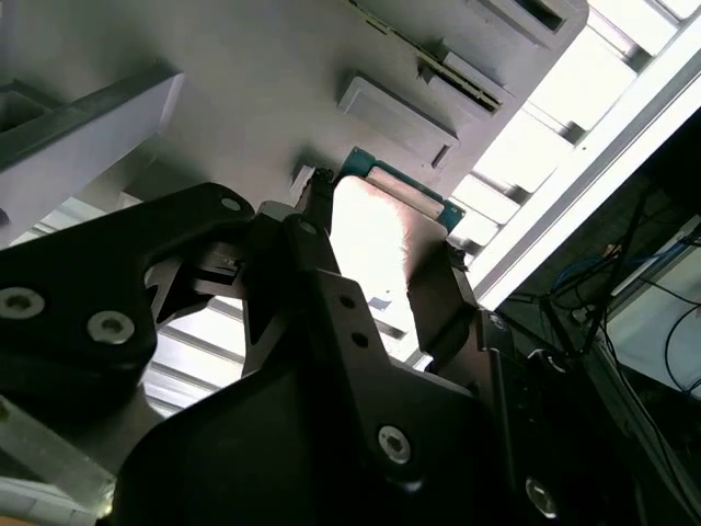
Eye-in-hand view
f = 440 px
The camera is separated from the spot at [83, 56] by 0.195 m.
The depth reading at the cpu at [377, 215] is 0.142 m.
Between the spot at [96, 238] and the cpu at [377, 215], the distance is 0.085 m.
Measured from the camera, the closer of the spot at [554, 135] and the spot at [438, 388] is the spot at [438, 388].
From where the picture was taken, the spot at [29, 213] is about 0.122 m away.
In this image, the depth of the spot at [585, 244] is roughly 1.230 m.
